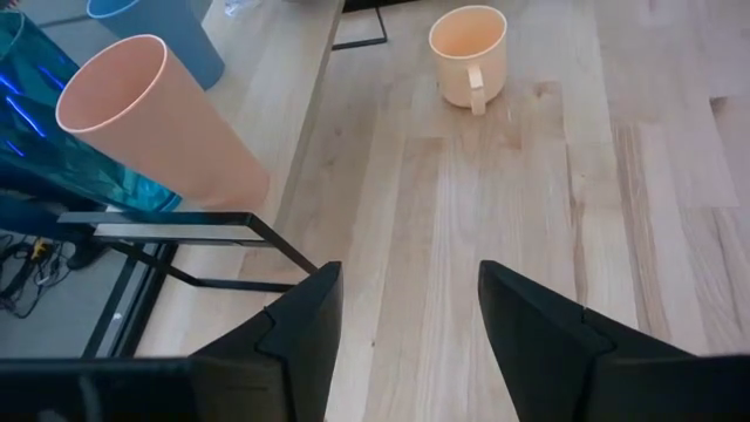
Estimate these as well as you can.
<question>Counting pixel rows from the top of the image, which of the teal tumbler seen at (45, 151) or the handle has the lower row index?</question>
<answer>the handle</answer>
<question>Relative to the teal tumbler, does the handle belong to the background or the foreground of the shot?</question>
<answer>the background</answer>
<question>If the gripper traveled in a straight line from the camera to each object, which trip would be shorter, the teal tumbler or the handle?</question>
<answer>the teal tumbler</answer>
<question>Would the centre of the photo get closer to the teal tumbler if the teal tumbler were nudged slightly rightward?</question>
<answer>yes</answer>
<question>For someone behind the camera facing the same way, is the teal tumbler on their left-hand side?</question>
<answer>yes</answer>
